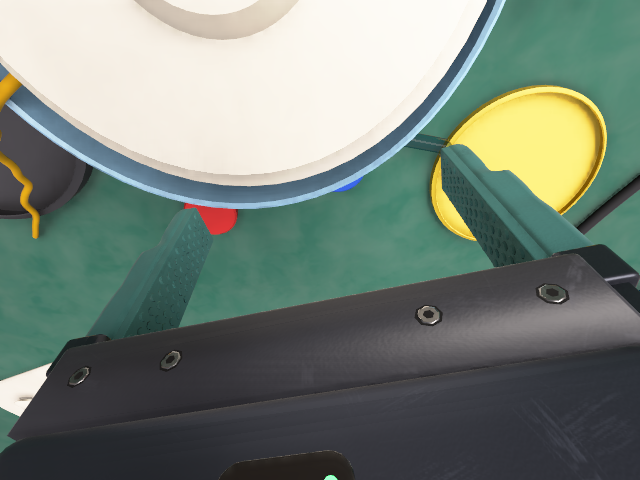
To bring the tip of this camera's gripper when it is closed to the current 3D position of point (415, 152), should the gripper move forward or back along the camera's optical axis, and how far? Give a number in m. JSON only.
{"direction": "forward", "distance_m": 0.199}

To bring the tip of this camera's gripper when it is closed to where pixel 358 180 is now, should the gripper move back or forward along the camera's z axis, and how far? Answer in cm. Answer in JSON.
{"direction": "forward", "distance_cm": 20.6}

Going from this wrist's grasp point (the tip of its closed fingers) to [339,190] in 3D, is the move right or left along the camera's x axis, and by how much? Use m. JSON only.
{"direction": "right", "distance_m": 0.023}

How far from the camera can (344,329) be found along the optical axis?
61 millimetres

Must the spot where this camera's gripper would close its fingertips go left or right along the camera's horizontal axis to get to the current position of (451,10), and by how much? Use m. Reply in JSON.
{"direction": "right", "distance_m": 0.051}

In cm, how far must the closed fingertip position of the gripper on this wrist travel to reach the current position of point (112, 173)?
12.3

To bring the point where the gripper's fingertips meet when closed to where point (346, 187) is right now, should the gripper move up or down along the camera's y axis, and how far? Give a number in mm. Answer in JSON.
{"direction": "up", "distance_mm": 38}

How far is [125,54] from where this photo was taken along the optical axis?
0.124 m

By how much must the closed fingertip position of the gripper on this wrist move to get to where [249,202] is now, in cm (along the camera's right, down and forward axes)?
(-4.2, -0.3, 5.0)

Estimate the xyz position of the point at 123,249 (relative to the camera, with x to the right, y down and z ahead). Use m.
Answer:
(-0.250, 0.012, 0.419)

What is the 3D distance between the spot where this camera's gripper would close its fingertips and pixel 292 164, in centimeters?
2.1

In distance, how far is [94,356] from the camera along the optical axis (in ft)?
0.235

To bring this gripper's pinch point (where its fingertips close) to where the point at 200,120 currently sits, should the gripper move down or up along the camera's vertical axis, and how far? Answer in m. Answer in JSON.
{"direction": "up", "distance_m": 0.031}

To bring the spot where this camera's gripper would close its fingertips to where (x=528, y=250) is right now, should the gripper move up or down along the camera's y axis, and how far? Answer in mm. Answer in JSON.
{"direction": "down", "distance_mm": 22}

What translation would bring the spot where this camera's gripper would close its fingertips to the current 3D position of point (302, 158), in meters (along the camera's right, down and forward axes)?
(-0.007, -0.019, 0.003)

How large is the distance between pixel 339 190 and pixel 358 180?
0.077 ft

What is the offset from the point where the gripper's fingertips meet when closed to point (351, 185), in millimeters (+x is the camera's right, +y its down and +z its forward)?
(36, -40, 209)

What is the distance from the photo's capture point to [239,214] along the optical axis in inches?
15.42
